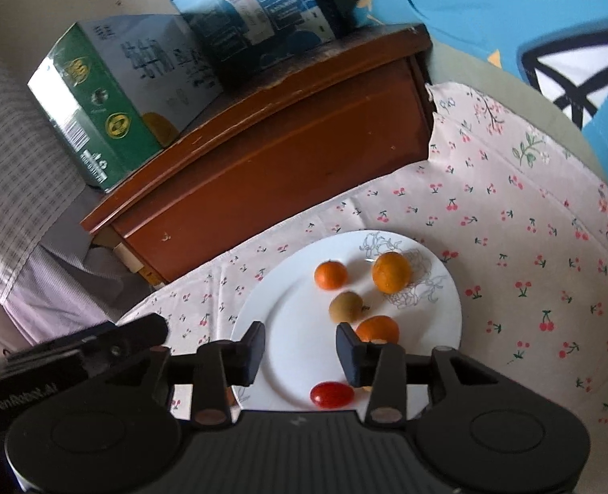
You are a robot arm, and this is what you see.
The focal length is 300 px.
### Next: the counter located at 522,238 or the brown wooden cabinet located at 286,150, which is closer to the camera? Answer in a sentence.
The nearer one is the counter.

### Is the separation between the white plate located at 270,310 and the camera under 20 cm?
No

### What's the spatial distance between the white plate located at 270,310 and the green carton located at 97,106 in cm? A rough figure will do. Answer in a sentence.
The distance is about 30 cm.

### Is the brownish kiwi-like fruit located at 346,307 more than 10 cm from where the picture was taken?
Yes

